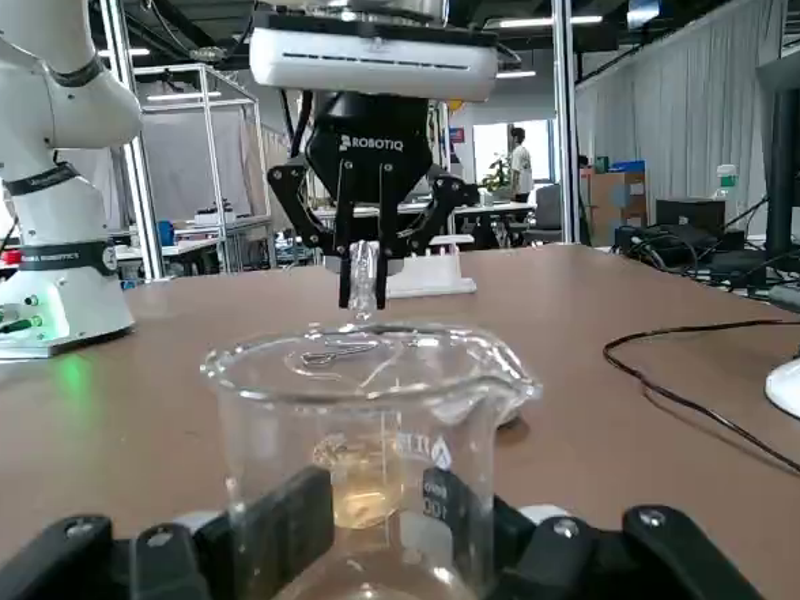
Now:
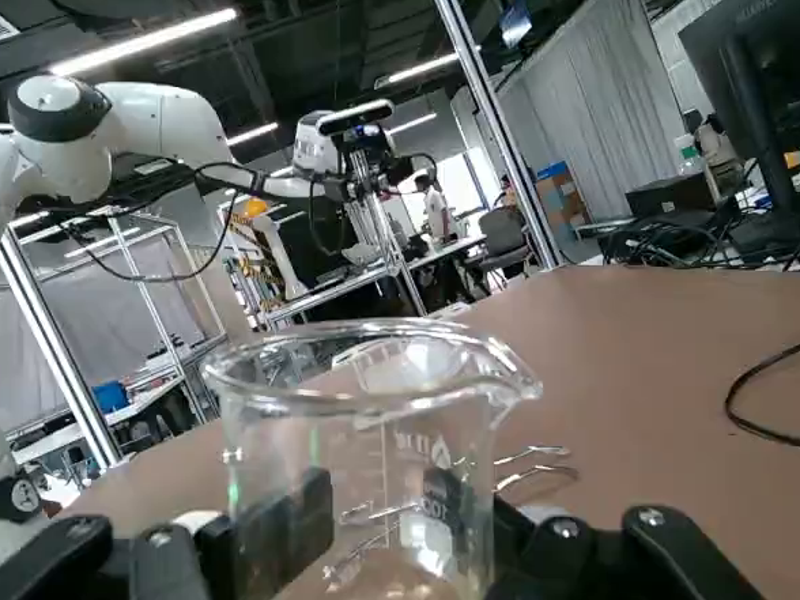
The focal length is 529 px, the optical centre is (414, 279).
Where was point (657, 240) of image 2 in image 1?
[655, 243]
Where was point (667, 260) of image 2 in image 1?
[654, 261]
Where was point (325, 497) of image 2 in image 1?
moved
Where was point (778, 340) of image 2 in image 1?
[674, 327]
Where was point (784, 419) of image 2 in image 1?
[632, 362]
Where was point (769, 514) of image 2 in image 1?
[578, 395]
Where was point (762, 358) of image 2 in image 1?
[654, 333]
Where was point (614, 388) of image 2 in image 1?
[546, 324]
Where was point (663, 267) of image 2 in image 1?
[650, 266]
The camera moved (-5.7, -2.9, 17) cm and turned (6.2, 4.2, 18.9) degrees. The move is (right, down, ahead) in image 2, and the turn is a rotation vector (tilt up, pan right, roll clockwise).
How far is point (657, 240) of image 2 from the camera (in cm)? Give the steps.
Same point in image 1: (655, 243)
Lens distortion: small
Corrected for the turn = (655, 243) rotated by (-6.2, -4.2, -18.9) degrees = (594, 232)
Shift in x = 594 − 657 = -63 px
Pixels from centre = 594 − 414 = 180 px
Depth = (focal length × move right − pixels from centre × move ahead) / shift = (529 × (-5.7) − 180 × 17) / (-63) = (-3015.3 − 3060) / (-63) = -6075.3 / (-63) = 96.4 cm
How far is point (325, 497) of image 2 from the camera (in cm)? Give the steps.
Same point in image 1: it moved, so can't triangulate
Depth ≈ 9.8 cm
